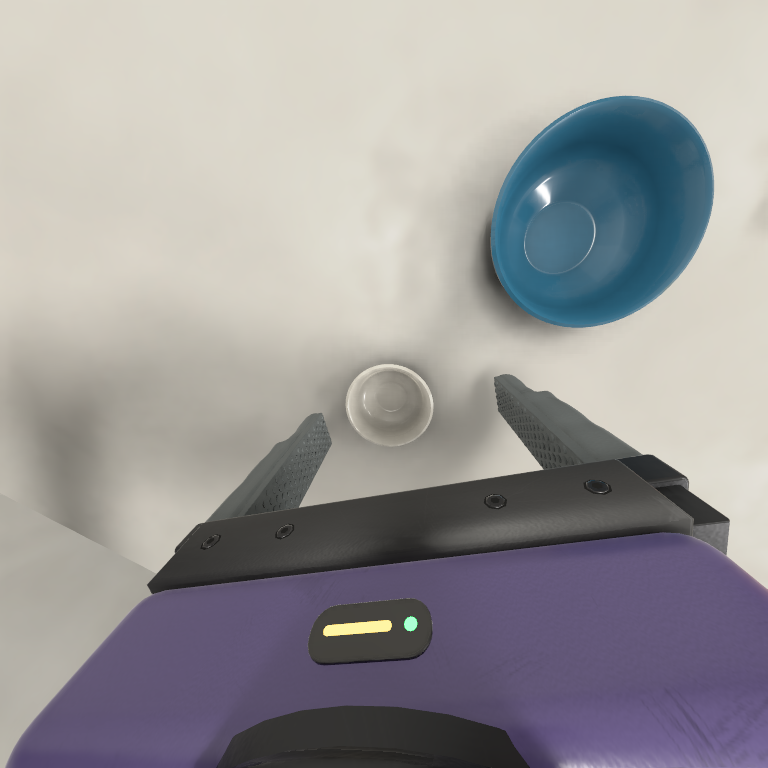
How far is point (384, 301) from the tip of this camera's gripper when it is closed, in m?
0.09

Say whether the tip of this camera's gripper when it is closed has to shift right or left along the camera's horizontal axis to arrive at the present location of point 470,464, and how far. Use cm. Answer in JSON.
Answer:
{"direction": "right", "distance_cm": 6.2}

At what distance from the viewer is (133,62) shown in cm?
19.1

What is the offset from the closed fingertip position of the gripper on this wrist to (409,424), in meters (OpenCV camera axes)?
(0.005, 0.015, 0.047)

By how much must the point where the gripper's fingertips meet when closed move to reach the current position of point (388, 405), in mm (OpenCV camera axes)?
(-12, 0, 53)

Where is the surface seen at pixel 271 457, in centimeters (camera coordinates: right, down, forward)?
(-5.5, 3.6, 13.8)

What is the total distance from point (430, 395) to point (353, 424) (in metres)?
0.06

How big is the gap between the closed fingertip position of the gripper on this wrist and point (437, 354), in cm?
6.7

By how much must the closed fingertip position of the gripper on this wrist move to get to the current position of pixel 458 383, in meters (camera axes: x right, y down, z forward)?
(0.046, -0.019, 0.050)

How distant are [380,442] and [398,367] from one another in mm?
62

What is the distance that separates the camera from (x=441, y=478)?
261mm

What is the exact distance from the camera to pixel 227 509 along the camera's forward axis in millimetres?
104

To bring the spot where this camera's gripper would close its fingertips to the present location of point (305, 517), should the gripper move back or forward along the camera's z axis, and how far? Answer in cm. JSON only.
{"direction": "back", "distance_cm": 11.1}

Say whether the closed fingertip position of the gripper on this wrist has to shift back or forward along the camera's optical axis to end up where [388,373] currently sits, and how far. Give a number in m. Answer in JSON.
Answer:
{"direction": "forward", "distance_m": 0.041}

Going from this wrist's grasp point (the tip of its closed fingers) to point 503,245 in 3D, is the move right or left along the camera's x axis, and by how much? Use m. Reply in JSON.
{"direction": "right", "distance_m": 0.063}

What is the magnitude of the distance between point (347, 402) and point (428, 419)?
0.06m

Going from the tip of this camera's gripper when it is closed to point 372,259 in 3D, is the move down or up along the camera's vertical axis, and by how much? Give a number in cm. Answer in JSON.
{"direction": "up", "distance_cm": 11.1}

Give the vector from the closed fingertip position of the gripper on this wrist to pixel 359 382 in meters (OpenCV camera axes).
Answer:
(-0.034, -0.019, 0.027)

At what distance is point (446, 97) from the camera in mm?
181

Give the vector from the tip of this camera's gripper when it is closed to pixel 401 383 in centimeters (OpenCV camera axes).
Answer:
(-0.1, -1.9, 4.5)
